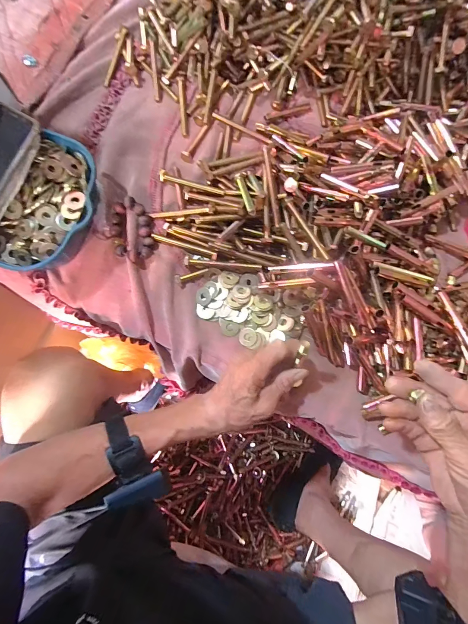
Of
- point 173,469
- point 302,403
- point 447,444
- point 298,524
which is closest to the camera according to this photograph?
point 447,444

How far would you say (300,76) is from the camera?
529mm

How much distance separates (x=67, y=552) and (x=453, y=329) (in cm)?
55.3

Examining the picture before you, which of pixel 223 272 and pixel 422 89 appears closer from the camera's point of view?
pixel 223 272

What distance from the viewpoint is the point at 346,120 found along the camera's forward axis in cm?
47.4

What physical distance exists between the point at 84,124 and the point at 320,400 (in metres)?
0.544

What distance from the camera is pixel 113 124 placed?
0.502 m

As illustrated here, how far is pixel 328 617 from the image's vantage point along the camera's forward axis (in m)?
0.396

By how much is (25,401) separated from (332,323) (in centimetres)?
37.6

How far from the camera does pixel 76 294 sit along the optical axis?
0.446 meters

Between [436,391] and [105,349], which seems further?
[105,349]

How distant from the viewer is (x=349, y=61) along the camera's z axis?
18.61 inches

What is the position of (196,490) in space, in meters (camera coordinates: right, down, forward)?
(-0.086, 0.410, 0.724)

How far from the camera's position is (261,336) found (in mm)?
427

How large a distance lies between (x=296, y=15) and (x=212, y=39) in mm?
126

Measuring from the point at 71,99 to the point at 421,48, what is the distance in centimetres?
53.0

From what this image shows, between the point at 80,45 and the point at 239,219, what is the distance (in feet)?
1.421

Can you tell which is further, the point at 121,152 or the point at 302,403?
the point at 121,152

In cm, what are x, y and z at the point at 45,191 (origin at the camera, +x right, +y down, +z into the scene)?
(-24.2, -15.4, 40.5)

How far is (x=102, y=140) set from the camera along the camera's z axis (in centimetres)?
49.0

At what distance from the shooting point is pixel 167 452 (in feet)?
2.491

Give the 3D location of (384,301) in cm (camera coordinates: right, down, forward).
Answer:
(19.0, -1.3, 39.9)

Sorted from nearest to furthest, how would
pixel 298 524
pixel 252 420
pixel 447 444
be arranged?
pixel 447 444 → pixel 252 420 → pixel 298 524
